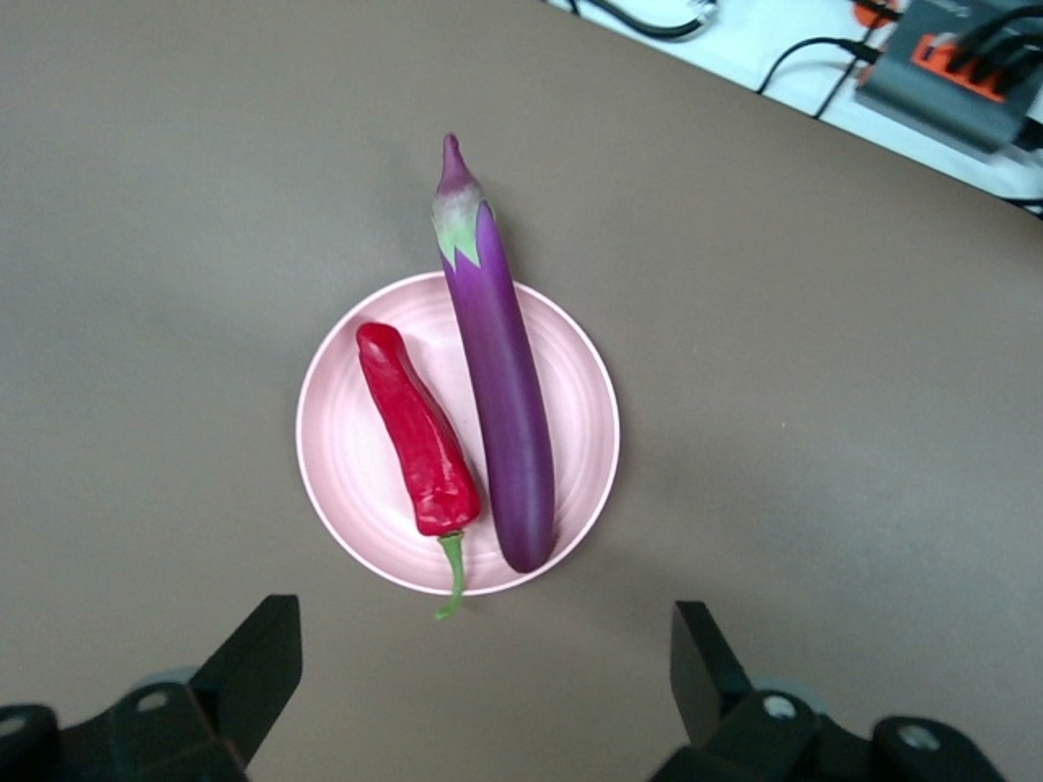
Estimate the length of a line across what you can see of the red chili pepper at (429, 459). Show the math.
True size ≈ 15.6 cm
Edge pixels: (387, 325), (464, 572)
Apparent size = √((464 − 387)² + (572 − 325)²) = 259 px
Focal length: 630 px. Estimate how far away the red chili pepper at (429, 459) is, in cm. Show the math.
Distance from the camera = focal length × true size / apparent size = 630 × 15.6 / 259 = 37.9 cm
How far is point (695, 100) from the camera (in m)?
0.400
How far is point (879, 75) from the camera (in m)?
0.376
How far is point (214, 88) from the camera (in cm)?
41.7
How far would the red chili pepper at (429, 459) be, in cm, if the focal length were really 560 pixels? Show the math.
Distance from the camera = focal length × true size / apparent size = 560 × 15.6 / 259 = 33.7 cm
